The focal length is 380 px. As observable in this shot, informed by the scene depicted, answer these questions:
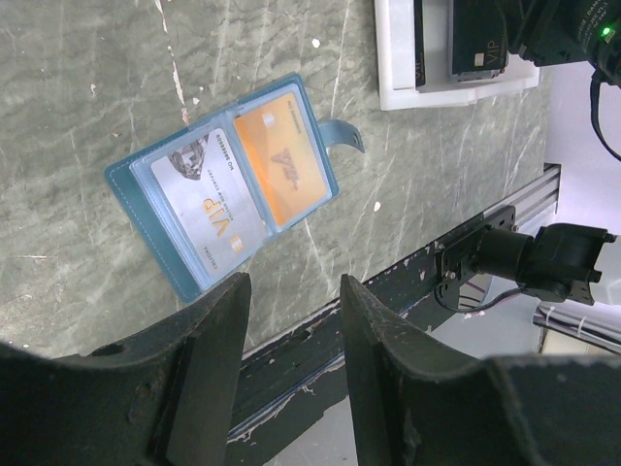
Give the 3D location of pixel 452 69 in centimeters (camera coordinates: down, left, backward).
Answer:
(-16.6, -14.3, -37.7)

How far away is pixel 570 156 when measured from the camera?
664mm

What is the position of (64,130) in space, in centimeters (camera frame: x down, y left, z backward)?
(-5.6, 13.1, -20.1)

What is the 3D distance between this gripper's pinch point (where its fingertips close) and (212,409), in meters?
0.068

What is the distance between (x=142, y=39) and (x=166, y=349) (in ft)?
0.680

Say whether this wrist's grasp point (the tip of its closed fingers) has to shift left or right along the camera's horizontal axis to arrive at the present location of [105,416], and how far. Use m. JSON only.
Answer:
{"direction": "left", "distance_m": 0.028}

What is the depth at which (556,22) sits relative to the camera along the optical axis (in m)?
0.253

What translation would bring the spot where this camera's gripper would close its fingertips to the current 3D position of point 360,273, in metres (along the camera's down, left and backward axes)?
(0.019, -0.050, -0.234)

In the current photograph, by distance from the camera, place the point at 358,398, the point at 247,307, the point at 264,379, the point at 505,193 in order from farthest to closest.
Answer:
the point at 505,193 > the point at 264,379 > the point at 247,307 > the point at 358,398

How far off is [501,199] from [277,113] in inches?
16.55

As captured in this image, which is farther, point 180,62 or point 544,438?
point 180,62

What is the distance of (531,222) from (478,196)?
206 millimetres

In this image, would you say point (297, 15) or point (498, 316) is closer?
point (297, 15)

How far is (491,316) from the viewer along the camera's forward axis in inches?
24.38

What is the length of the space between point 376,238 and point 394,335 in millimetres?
307

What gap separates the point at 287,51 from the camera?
0.915 feet

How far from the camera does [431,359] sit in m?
0.069

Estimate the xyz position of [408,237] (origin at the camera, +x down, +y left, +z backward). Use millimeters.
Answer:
(2, -109, -423)

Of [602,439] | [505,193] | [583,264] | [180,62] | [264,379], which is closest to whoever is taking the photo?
[602,439]

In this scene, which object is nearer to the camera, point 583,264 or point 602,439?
point 602,439

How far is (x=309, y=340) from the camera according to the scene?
1.161ft

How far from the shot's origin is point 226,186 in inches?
10.02

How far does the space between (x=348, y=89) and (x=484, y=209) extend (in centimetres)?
30.8

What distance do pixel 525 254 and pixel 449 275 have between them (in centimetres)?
9.4

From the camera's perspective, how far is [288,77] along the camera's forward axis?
0.282m

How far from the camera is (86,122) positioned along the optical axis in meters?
0.207

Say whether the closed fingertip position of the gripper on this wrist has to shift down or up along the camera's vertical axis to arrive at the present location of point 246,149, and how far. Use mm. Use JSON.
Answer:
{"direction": "up", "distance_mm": 78}
